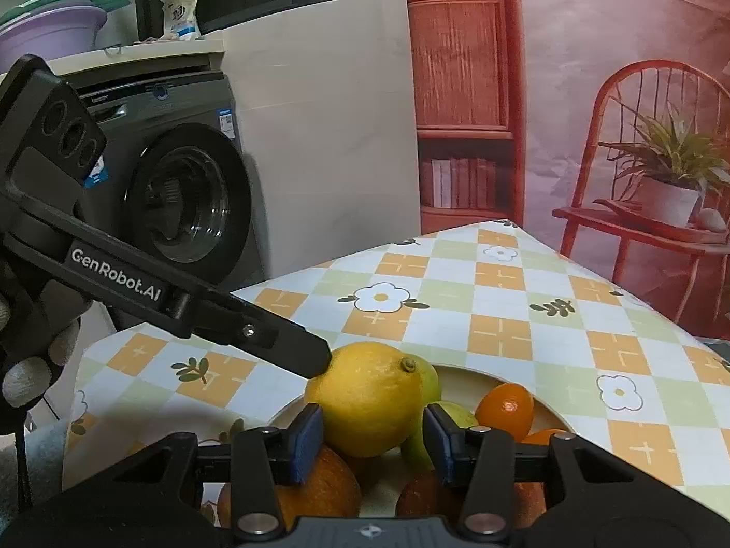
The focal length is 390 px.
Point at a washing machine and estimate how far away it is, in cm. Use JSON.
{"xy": [167, 186], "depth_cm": 98.4}
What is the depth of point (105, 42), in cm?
84.0
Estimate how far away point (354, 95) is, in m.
0.956
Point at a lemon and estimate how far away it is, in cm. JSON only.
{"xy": [368, 395], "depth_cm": 14.6}
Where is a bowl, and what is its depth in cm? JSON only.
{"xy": [463, 385], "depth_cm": 24.2}
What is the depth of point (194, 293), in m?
0.111
